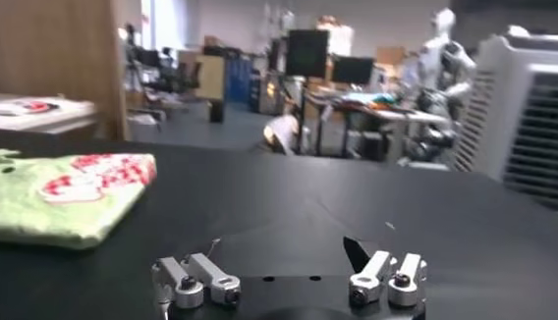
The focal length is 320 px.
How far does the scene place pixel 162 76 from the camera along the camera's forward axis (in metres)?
6.002

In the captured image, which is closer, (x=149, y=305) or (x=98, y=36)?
(x=149, y=305)

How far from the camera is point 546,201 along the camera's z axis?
3.635ft

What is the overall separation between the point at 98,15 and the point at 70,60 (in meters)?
0.241

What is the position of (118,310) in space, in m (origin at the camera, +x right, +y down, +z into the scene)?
(-0.131, 0.123, 0.254)

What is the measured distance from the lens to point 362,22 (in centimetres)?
717.5

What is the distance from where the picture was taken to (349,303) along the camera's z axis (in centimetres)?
14.8

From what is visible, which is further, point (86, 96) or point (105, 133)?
point (86, 96)

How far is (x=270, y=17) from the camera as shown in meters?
7.255

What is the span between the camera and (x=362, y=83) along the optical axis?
12.978 ft

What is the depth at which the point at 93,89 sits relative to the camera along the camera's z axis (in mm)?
1488

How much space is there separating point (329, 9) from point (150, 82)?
13.531 feet

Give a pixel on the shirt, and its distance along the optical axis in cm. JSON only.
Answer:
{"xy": [47, 195], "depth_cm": 35.9}

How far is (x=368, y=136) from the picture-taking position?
156.16 inches

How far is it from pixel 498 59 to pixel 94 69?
5.378 feet

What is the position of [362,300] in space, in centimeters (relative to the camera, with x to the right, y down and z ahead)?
(3.9, 6.6, 15.0)

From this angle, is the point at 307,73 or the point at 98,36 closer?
the point at 98,36

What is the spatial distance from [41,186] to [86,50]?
1.323m
